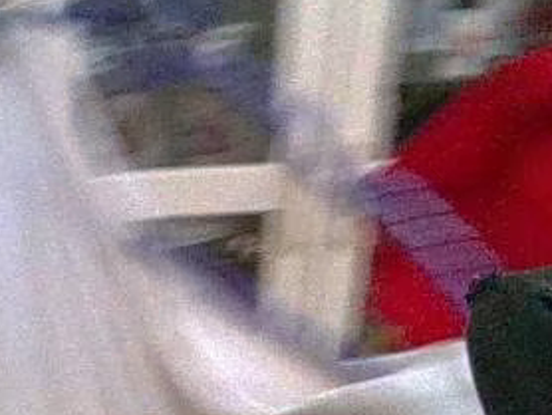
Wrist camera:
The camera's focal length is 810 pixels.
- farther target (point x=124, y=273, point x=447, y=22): Point x=447, y=22
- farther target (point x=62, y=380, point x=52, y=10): Point x=62, y=380
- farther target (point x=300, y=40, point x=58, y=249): Point x=300, y=40
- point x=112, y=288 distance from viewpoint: 32 centimetres
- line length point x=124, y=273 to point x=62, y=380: 8 centimetres
